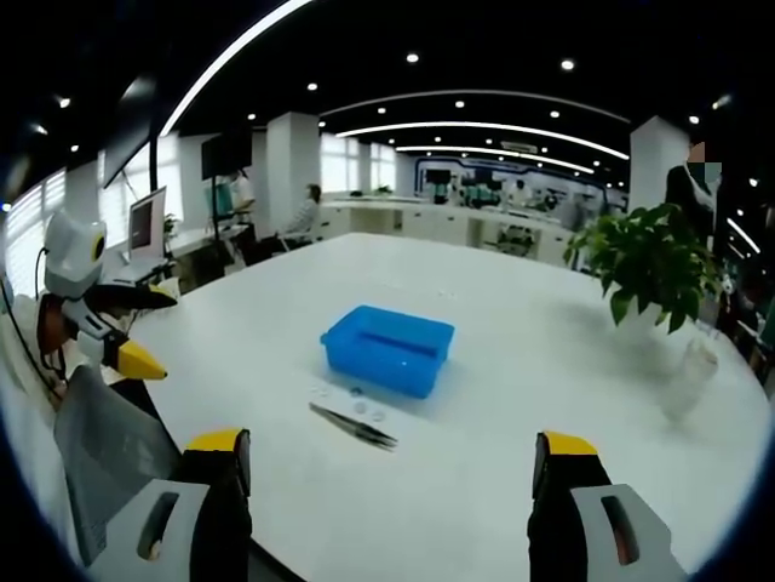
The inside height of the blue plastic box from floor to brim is 4.8 cm.
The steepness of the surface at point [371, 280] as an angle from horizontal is 0 degrees.
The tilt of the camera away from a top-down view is 66 degrees.
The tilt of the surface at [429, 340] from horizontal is 80 degrees.
